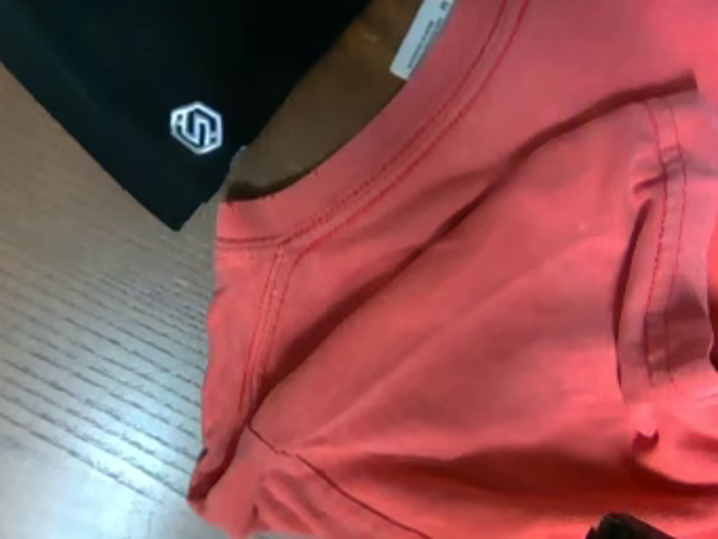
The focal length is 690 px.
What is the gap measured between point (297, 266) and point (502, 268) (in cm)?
7.2

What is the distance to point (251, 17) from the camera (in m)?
0.235

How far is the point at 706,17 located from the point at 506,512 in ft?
0.616

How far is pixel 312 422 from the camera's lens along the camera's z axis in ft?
0.797

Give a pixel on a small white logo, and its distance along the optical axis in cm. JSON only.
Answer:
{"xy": [196, 129], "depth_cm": 23.3}

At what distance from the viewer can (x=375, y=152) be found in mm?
248

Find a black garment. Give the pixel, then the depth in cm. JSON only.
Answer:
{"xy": [112, 17], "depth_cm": 22.3}

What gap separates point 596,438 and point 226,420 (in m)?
0.137

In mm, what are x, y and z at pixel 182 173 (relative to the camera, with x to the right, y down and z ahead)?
(-62, -33, 234)

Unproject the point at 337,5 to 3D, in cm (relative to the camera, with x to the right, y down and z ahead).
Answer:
(-0.8, -9.0, 24.2)

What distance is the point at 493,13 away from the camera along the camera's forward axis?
0.248 m

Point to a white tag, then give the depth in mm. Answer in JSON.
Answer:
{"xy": [424, 32], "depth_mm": 251}

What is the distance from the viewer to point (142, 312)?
0.246 meters

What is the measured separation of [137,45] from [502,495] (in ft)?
0.674

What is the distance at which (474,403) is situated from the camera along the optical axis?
0.825 ft

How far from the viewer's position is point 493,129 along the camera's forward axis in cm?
25.2

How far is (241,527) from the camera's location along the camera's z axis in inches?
10.02
